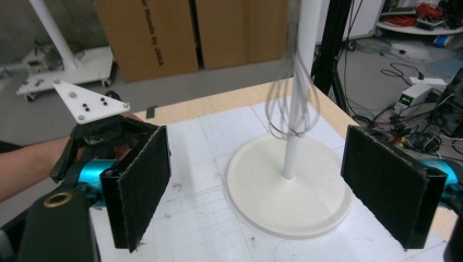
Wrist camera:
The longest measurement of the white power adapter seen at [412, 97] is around 25 cm.
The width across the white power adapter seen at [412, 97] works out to 13 cm.
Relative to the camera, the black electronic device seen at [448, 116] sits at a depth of 132 cm.
